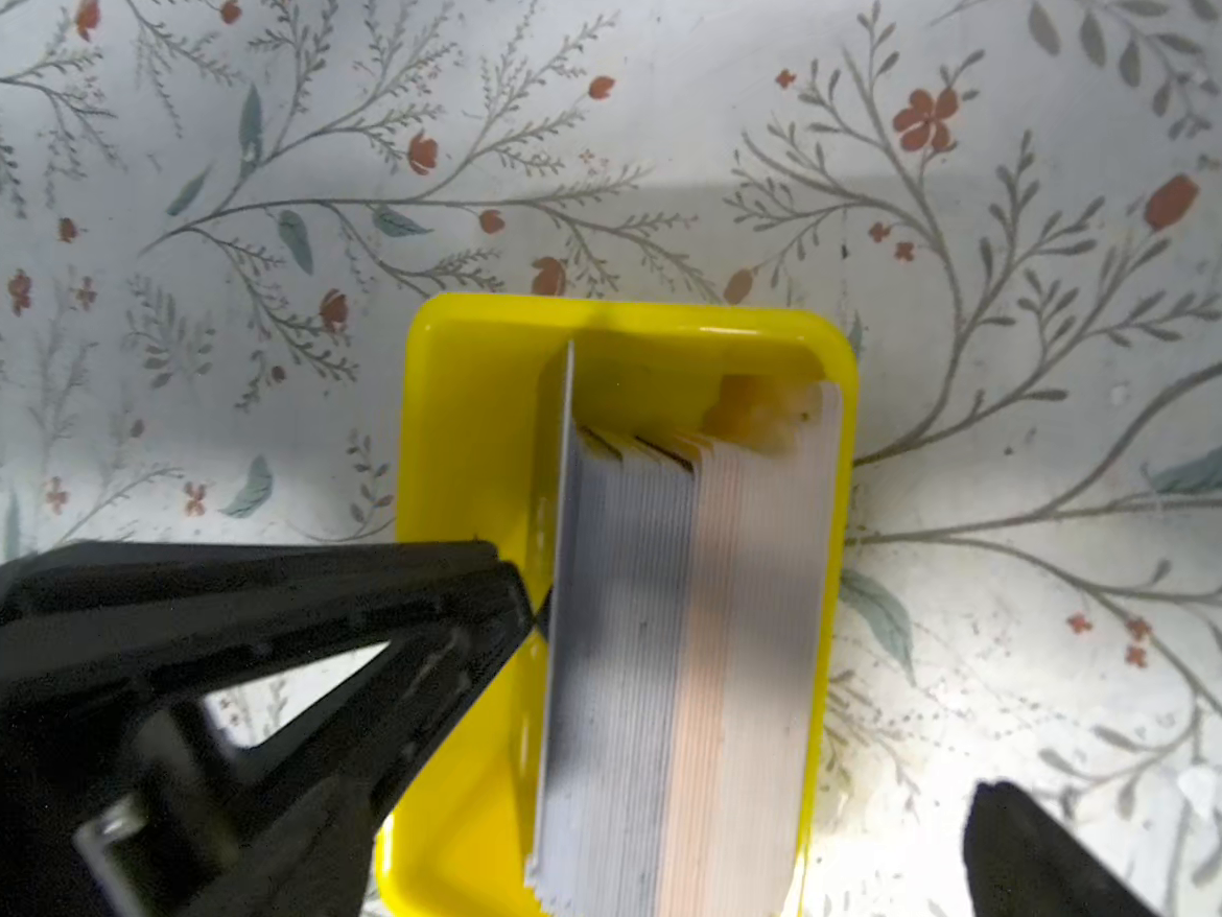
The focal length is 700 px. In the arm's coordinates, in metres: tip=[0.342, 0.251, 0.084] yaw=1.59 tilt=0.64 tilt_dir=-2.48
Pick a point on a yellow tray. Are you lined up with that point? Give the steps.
Yellow tray: pixel (472, 484)
Spot straight below the gripper: (732, 738)
Error right in the image: about -0.067 m
Error up in the image: about 0.039 m
Image right, in the arm's axes = (cos(yaw), sin(yaw)) = (cos(1.59), sin(1.59)) = (-0.019, 1.000)
Image up, in the arm's axes = (-sin(yaw), cos(yaw)) = (-1.000, -0.019)
Move = error right * image right + error up * image up = -0.067 * (-0.019, 1.000) + 0.039 * (-1.000, -0.019) = (-0.038, -0.068) m
Goal = tip + move = (0.342, 0.251) + (-0.038, -0.068) = (0.304, 0.183) m
Length of the move = sqrt((-0.038)^2 + (-0.068)^2) = 0.078 m
Lined up (within 0.02 m)? 0.078 >= 0.02, so no
